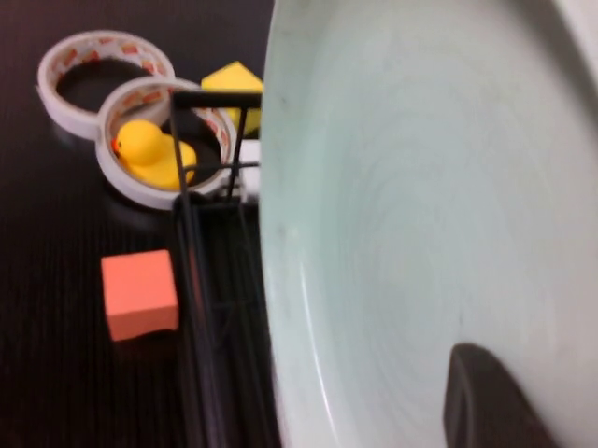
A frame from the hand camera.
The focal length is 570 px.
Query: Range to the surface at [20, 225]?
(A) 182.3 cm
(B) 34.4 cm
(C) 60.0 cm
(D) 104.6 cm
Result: B
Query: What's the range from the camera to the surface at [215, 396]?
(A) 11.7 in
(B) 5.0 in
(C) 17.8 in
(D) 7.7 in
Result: A
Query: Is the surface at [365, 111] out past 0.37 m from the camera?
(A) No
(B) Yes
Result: A
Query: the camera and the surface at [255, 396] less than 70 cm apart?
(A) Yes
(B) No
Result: A
